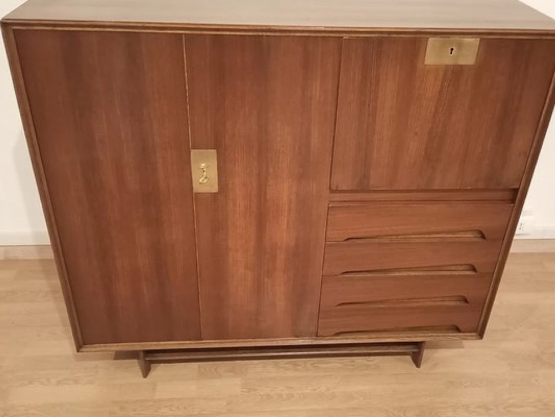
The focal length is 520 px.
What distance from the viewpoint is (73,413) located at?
1557 mm

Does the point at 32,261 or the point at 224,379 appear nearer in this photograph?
the point at 224,379

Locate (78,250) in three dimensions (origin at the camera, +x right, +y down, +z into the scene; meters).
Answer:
(-0.52, 0.11, 1.37)

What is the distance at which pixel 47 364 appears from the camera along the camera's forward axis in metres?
1.71

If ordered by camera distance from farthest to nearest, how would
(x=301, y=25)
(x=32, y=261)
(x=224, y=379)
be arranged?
(x=32, y=261) → (x=224, y=379) → (x=301, y=25)

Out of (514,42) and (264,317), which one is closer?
(514,42)

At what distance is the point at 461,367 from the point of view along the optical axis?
5.65 ft

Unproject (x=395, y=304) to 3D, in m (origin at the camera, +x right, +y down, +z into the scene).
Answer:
(0.35, 0.29, 1.54)

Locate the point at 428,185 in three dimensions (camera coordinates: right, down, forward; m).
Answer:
(0.38, -0.06, 1.30)

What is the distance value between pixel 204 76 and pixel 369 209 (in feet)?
1.76

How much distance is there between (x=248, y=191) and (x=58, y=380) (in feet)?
3.03

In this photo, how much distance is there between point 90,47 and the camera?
1.10m

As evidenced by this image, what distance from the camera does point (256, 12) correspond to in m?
1.20

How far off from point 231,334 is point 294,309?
0.21 m

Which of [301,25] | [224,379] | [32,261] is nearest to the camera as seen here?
[301,25]

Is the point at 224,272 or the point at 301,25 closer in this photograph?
the point at 301,25

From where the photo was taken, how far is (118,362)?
68.1 inches

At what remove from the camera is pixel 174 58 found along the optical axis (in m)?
1.11

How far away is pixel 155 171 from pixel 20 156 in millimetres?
952

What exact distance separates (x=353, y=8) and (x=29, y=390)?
1.45m

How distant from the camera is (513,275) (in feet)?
7.10

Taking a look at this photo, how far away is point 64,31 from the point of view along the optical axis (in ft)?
3.53

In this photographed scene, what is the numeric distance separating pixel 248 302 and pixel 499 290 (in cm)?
115
